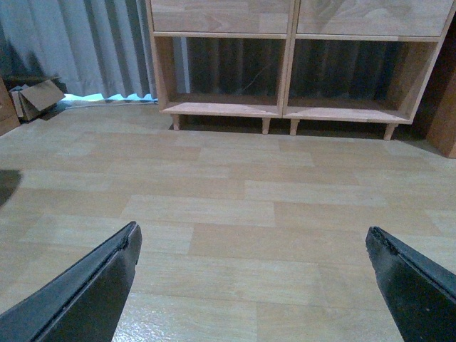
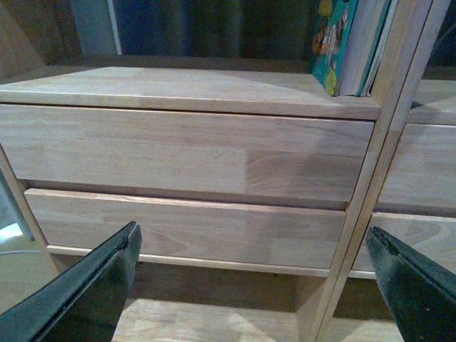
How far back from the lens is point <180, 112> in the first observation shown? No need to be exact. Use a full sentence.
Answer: Point <180, 112> in the first observation shown has a depth from the camera of 1424 mm.
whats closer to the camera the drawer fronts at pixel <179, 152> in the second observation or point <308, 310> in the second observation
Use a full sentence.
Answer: When the drawer fronts at pixel <179, 152> in the second observation and point <308, 310> in the second observation are compared by distance to the camera, the closer is the drawer fronts at pixel <179, 152> in the second observation.
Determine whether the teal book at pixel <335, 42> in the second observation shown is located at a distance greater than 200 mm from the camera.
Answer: Yes.
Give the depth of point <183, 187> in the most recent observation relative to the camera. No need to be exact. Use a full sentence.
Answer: The scene depth at point <183, 187> in the most recent observation is 456 mm.
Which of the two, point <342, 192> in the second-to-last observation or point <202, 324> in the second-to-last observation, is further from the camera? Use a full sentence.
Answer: Checking point <342, 192> in the second-to-last observation against point <202, 324> in the second-to-last observation, the farther from the camera turns out to be point <342, 192> in the second-to-last observation.
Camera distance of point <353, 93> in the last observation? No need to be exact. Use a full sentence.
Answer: Point <353, 93> in the last observation sits 391 mm from the camera.
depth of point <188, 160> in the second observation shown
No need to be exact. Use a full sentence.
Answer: Point <188, 160> in the second observation shown lies at roughly 426 mm from the camera.
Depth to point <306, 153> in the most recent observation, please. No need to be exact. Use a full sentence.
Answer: The distance between the lens and point <306, 153> in the most recent observation is 401 mm.
